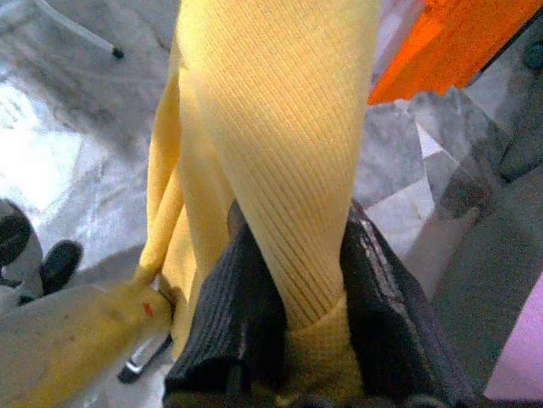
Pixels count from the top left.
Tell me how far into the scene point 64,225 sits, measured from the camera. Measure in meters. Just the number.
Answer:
0.835
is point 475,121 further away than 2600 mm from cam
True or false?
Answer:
false
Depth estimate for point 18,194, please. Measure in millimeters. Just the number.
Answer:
843
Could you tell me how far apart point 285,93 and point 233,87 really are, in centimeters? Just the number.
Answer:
1.0
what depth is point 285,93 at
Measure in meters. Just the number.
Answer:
0.059
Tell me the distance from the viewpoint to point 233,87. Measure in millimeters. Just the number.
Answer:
62
